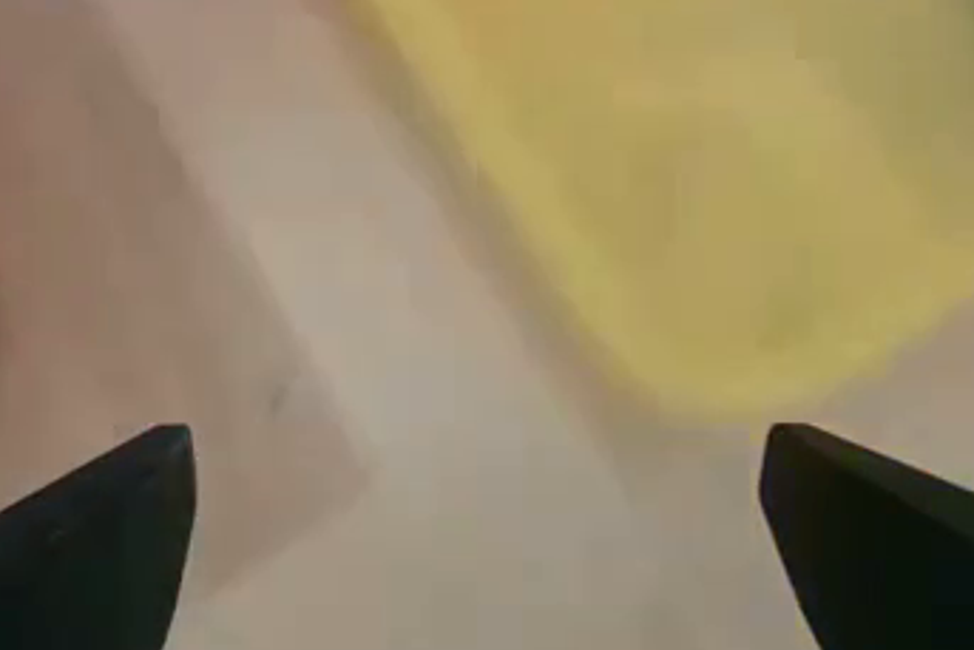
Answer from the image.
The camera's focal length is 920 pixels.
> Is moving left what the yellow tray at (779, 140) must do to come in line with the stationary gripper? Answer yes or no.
yes
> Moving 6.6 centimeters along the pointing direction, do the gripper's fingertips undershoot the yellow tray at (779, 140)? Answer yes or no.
yes
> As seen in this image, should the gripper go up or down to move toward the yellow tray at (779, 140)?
up
